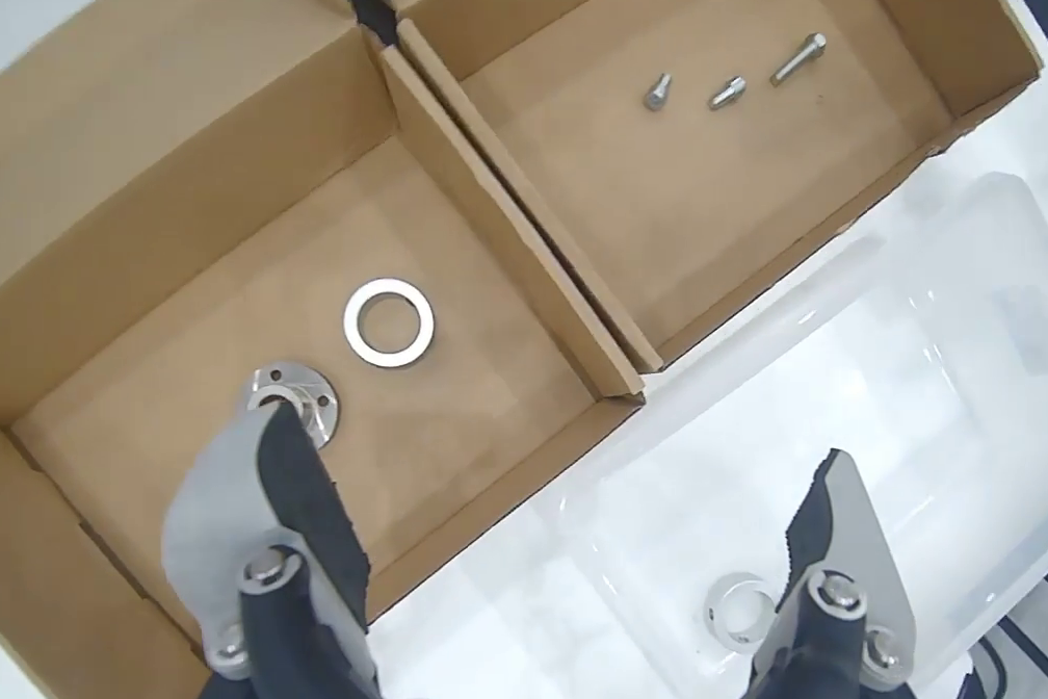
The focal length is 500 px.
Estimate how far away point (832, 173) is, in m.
0.325
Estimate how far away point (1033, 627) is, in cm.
120.1
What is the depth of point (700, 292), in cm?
31.8
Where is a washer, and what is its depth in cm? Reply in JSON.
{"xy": [389, 286], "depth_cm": 28.1}
